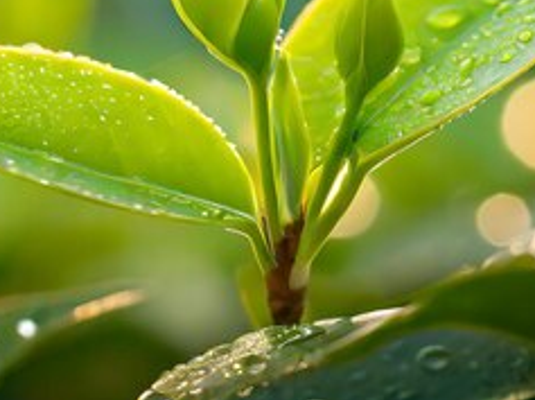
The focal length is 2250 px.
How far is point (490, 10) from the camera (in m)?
0.207
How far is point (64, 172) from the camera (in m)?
0.192
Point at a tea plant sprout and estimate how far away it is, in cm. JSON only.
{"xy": [310, 73], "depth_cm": 21.0}
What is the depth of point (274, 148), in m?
0.199
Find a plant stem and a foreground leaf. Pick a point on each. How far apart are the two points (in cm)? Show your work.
Plant stem: at (265, 157), depth ≈ 19.6 cm
Foreground leaf: at (57, 125), depth ≈ 19.5 cm
Difference in the image plane ≈ 1.8 cm
Depth difference = 19.6 - 19.5 = 0.1 cm
Straight-line distance = sqrt(difference in the image plane^2 + depth difference^2) = sqrt(1.8^2 + 0.1^2) = 1.8 cm
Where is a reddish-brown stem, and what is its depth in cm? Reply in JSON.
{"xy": [283, 279], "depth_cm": 19.9}
